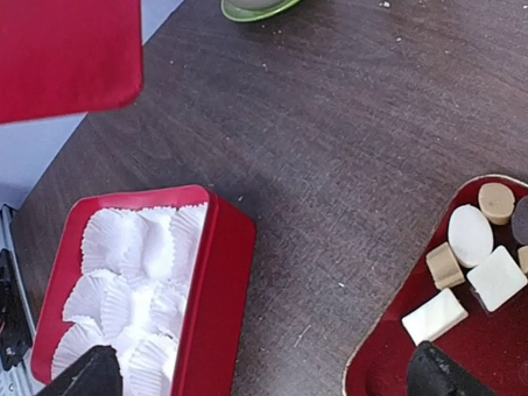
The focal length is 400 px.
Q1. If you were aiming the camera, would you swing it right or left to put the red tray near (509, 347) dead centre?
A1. right

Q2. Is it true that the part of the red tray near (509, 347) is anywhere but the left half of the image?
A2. yes

